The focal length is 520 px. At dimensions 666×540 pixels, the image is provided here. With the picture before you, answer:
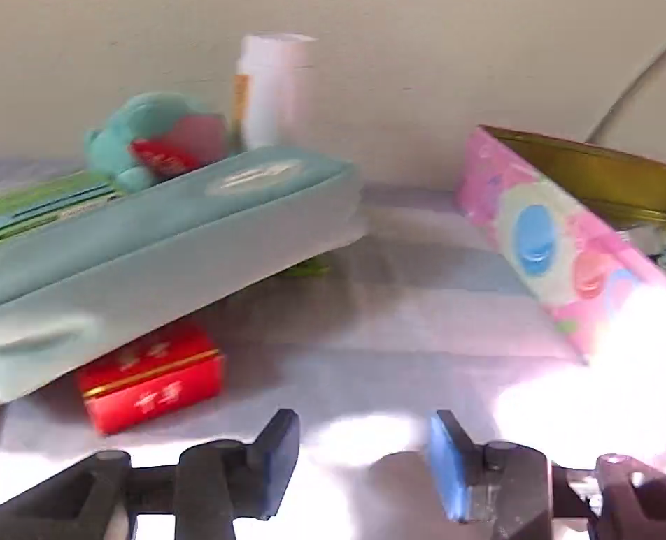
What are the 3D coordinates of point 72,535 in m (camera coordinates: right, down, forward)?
(-0.039, 0.038, 0.063)

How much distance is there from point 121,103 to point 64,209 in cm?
17.6

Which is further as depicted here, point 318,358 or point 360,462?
point 318,358

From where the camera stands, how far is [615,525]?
67mm

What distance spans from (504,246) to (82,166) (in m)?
0.344

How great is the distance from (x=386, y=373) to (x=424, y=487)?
0.064 metres

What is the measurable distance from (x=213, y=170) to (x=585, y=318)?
0.219 meters

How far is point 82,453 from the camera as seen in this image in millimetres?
175

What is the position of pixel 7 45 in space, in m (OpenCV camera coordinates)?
(-0.279, -0.195, 0.353)

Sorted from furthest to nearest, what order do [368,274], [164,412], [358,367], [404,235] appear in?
[404,235] → [368,274] → [358,367] → [164,412]

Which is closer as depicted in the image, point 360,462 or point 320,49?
point 360,462

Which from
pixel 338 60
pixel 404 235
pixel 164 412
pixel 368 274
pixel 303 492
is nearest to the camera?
pixel 303 492

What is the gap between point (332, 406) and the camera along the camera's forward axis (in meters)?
0.215

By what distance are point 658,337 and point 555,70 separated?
0.302 meters

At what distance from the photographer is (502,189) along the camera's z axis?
35.9 centimetres

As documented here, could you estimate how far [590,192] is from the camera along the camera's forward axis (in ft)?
1.561

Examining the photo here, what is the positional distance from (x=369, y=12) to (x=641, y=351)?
31.9cm

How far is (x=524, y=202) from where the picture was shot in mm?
328

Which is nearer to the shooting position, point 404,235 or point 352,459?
point 352,459

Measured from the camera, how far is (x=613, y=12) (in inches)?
15.27

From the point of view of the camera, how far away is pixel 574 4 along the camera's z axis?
0.384m

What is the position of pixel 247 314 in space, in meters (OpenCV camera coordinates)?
(-0.043, 0.022, 0.262)

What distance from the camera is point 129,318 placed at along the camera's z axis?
0.186m
